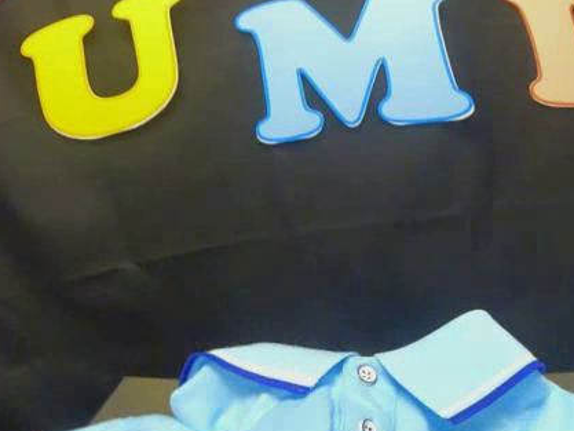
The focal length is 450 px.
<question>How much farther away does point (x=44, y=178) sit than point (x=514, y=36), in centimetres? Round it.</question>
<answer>~13 centimeters</answer>
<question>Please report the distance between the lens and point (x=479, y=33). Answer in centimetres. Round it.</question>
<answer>~65 centimeters</answer>
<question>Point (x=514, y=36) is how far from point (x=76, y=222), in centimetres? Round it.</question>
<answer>~85 centimeters</answer>
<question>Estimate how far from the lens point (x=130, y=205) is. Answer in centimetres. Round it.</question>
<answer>~79 centimeters</answer>
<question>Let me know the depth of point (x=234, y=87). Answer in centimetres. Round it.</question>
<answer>~74 centimeters</answer>
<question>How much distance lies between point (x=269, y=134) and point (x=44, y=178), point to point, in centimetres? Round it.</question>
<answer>~43 centimeters</answer>
